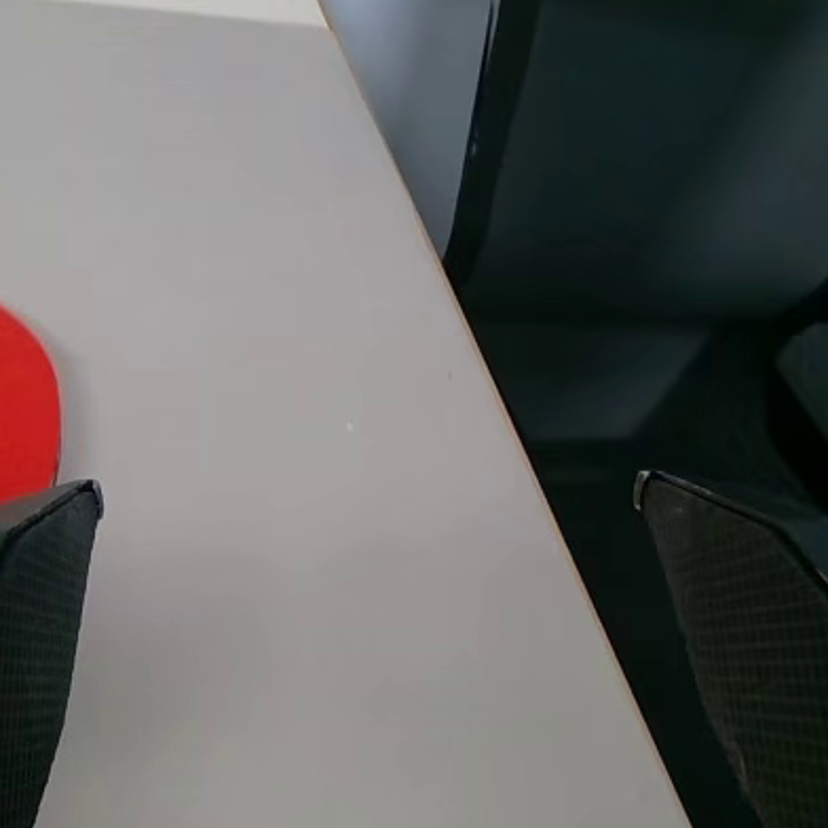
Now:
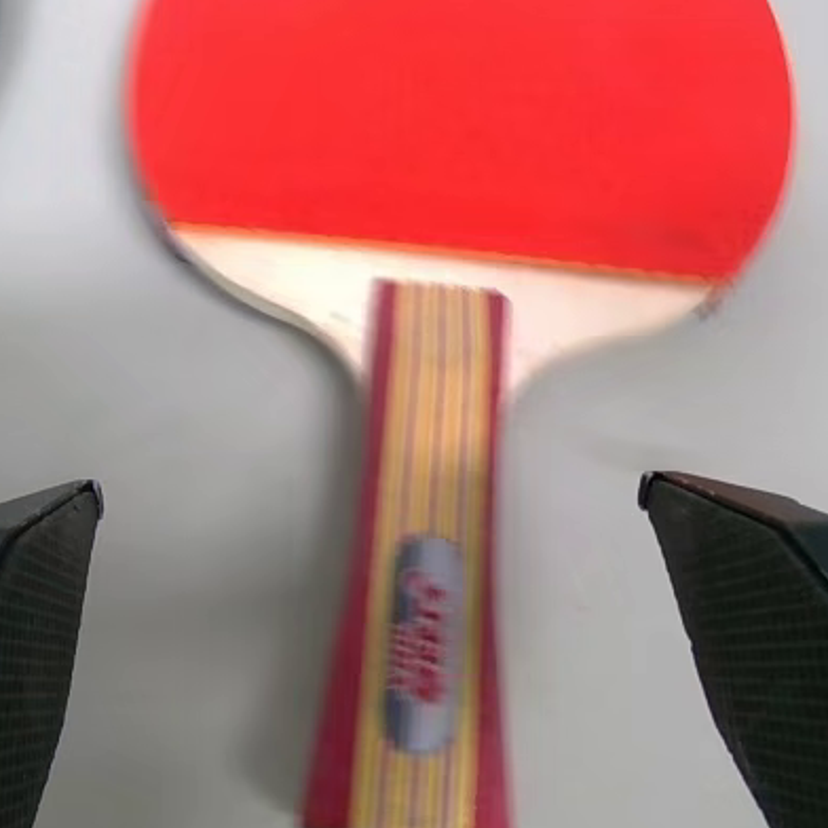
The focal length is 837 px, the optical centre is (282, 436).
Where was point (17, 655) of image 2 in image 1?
on the gripper
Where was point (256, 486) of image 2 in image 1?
out of view
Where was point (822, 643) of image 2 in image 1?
on the gripper
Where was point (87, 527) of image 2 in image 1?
on the gripper
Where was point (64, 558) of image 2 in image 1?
on the gripper
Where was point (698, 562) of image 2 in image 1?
on the gripper
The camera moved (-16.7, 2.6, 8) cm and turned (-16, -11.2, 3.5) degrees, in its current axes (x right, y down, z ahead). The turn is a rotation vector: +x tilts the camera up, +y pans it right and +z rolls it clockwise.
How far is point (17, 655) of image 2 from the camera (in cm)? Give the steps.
Same point in image 1: it moves with the camera, so can't triangulate
Estimated depth ~ 7.6 cm
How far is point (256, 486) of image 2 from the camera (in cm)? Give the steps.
Same point in image 1: out of view, so can't triangulate
Estimated depth ~ 16.0 cm
